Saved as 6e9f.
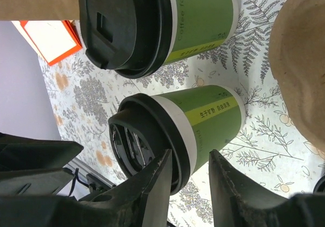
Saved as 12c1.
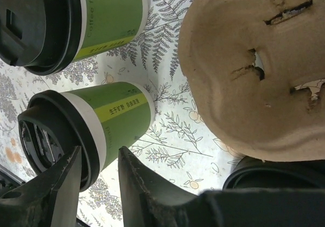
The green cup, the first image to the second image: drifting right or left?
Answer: Left
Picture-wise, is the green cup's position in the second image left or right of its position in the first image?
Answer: Left
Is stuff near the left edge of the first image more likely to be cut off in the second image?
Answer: Yes
